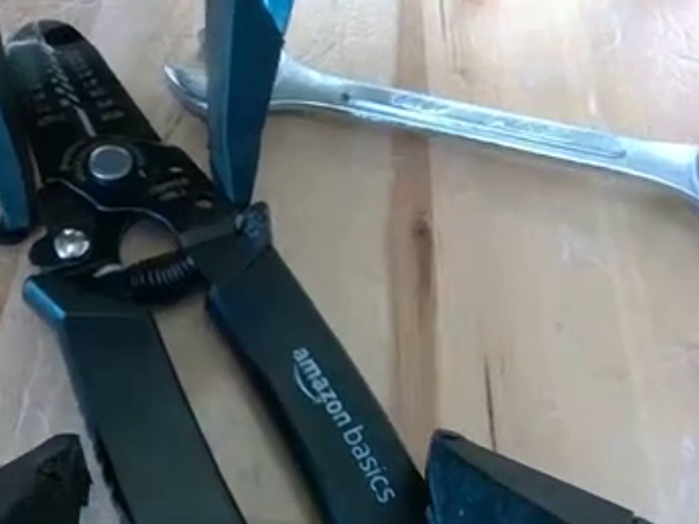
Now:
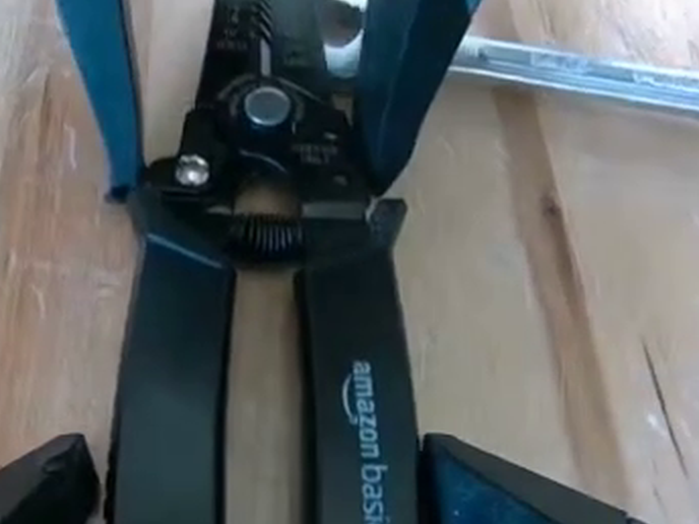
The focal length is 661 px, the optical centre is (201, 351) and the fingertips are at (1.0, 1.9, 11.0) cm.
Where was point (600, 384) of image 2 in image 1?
[434, 393]
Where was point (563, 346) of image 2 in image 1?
[407, 355]
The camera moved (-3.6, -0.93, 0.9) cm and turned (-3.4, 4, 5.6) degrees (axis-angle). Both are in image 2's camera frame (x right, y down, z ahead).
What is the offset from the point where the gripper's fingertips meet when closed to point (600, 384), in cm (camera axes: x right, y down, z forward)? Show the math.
In image 1: (434, 393)
Lens distortion: small
Without the rotation = (434, 393) rotated by (3.4, -4, -5.6) degrees = (384, 333)
Parallax in x = 384 - 600 = -216 px
Pixels from centre = 384 - 201 = 183 px
Depth = (focal length * move right - pixels from centre * move ahead) / parallax = (661 * (-3.6) - 183 * 0.9) / (-216) = (-2379.6 - 164.7) / (-216) = -2544.3 / (-216) = 11.8 cm
Right of the camera = (x - centre x) * depth / focal length = (600 - 201) * 11.8 / 661 = 7.1 cm
Down from the camera = (y - centre y) * depth / focal length = (384 - 351) * 11.8 / 661 = 0.6 cm
Offset = (right, down, depth) - fingertips = (7.1, 0.6, 11.8) - (1.0, 1.9, 11.0) = (6.1, -1.3, 0.8) cm
Between the fingers? no
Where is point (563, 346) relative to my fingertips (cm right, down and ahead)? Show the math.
In image 1: (407, 355)
Lens distortion: small
Without the rotation = (407, 355) rotated by (3.4, -4, -5.6) degrees = (355, 299)
Parallax in x = 355 - 563 = -208 px
Pixels from centre = 355 - 201 = 154 px
Depth = (focal length * move right - pixels from centre * move ahead) / parallax = (661 * (-3.6) - 154 * 0.9) / (-208) = (-2379.6 - 138.6) / (-208) = -2518.2 / (-208) = 12.1 cm
Right of the camera = (x - centre x) * depth / focal length = (563 - 201) * 12.1 / 661 = 6.6 cm
Down from the camera = (y - centre y) * depth / focal length = (346 - 351) * 12.1 / 661 = -0.1 cm
Offset = (right, down, depth) - fingertips = (6.6, -0.1, 12.1) - (1.0, 1.9, 11.0) = (5.6, -2.0, 1.1) cm
Between the fingers? no
